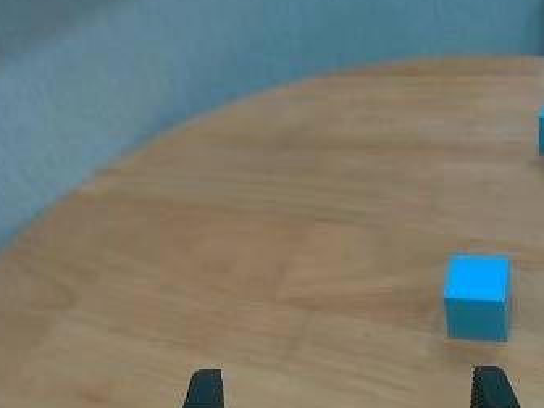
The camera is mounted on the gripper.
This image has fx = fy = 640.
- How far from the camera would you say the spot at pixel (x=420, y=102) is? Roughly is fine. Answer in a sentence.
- It's 51cm away.
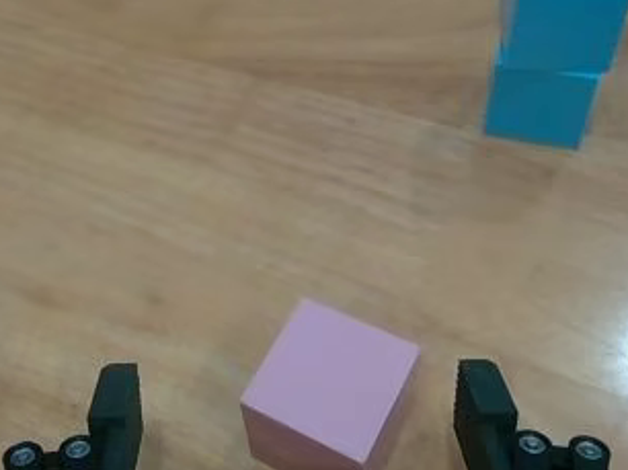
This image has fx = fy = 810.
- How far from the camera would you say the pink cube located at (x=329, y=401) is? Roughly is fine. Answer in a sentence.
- It's 18cm away.
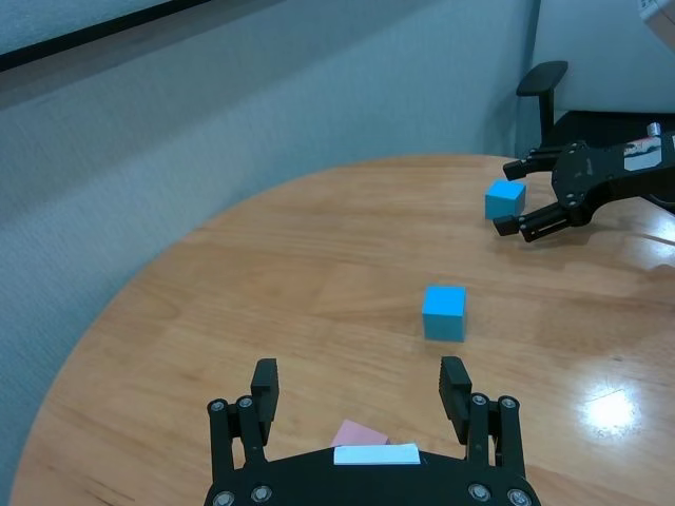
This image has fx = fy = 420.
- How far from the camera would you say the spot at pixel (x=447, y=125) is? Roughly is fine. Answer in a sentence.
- It's 101cm away.
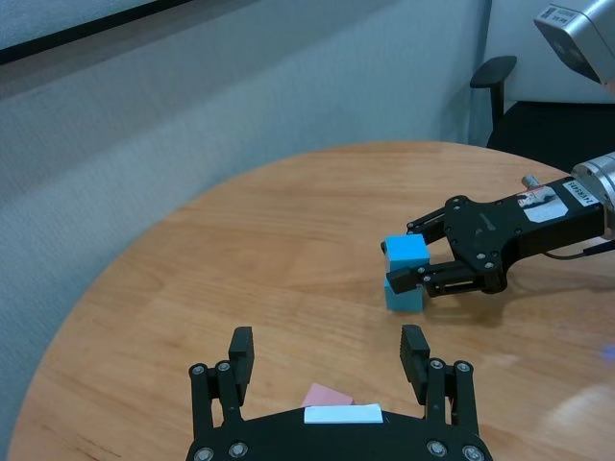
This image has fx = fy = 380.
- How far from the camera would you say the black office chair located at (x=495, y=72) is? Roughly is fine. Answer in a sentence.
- It's 109cm away.
